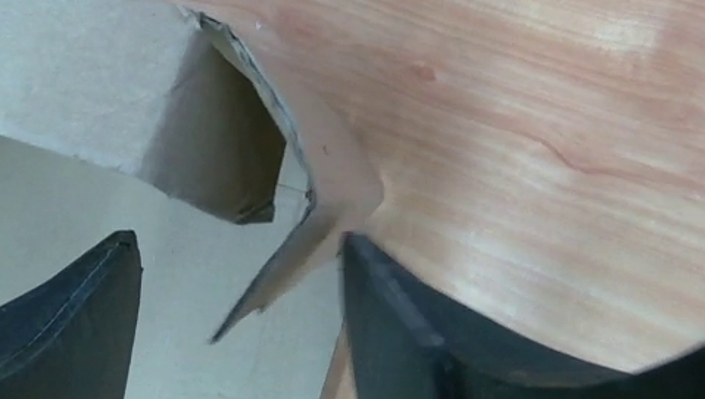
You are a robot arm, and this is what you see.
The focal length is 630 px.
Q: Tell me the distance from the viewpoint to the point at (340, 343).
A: 24 centimeters.
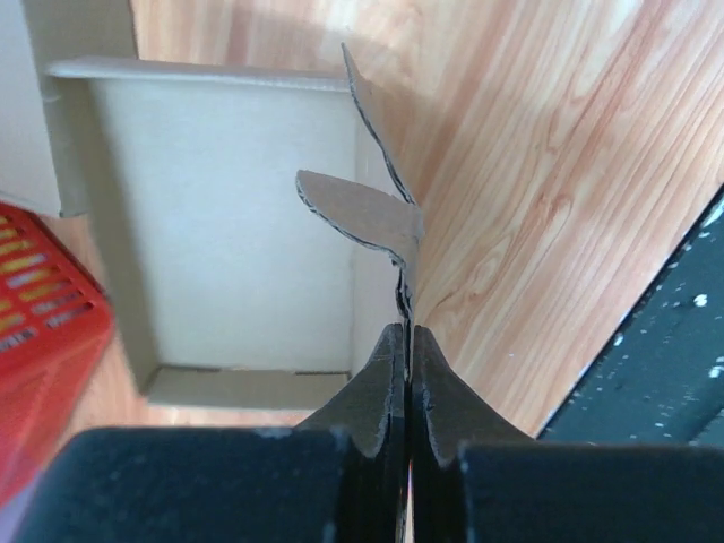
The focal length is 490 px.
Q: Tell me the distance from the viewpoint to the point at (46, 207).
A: 34 centimeters.
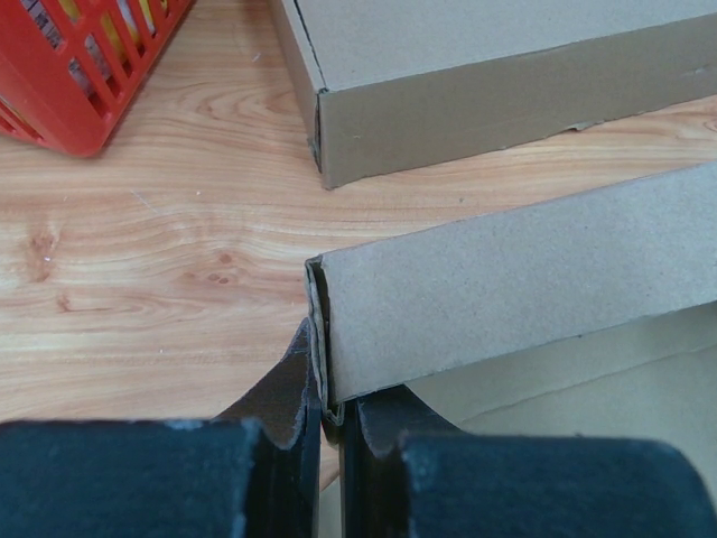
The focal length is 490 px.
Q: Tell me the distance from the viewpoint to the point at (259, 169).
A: 25 centimeters.
